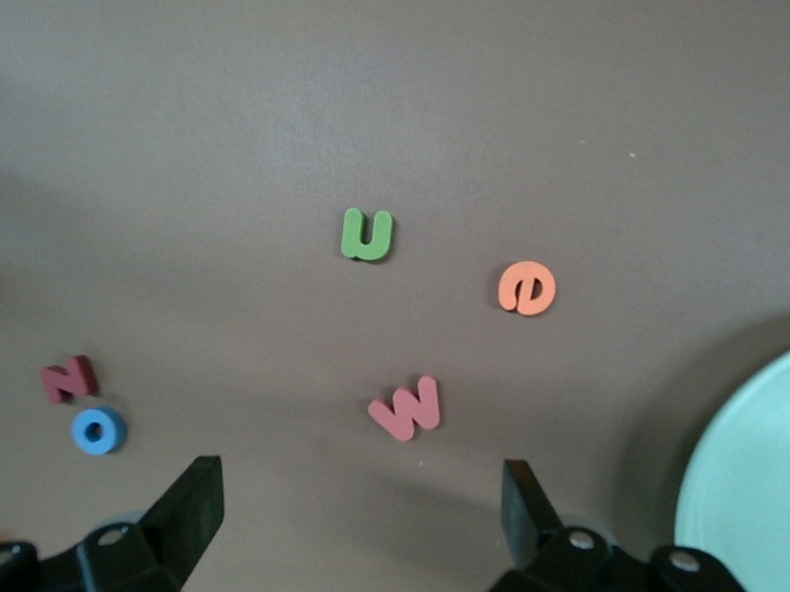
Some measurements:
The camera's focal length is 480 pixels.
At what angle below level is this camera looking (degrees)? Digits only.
83
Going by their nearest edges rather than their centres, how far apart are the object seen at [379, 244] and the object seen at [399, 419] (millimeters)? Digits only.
61
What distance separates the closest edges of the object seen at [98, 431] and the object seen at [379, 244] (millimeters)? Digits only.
152
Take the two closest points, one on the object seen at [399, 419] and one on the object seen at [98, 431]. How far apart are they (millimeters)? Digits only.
135
